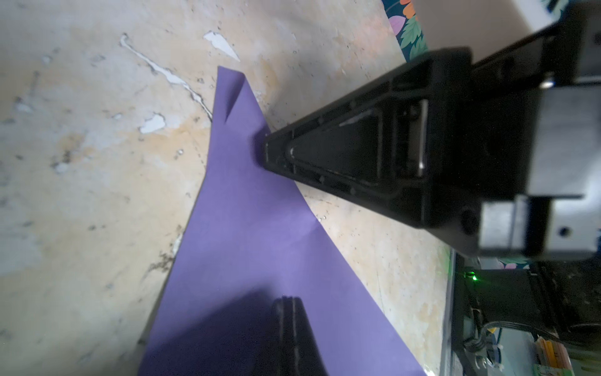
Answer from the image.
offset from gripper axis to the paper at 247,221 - 2.0 cm to the left, 3.2 cm up.
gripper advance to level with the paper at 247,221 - 1.7 cm.
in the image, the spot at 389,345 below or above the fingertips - Below.
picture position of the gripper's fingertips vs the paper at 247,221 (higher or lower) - Lower.
